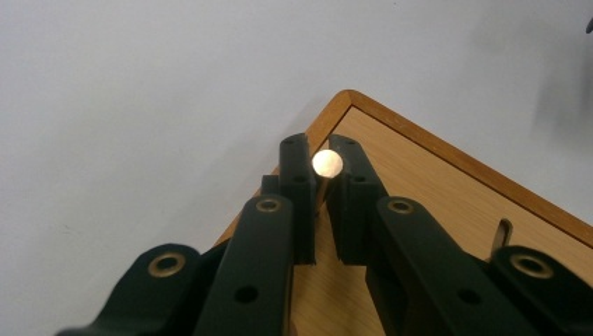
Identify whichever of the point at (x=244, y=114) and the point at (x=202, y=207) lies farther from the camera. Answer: It would be the point at (x=244, y=114).
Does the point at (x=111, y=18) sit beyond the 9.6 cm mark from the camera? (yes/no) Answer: Yes
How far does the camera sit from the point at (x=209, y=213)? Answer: Somewhere near 12.7 cm.
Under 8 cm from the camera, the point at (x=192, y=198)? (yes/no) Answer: No
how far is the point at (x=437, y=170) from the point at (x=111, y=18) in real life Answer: It comes to 18.7 cm.
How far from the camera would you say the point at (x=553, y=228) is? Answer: Looks like 10.8 cm.
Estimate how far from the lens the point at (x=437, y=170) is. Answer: About 11.2 cm from the camera.
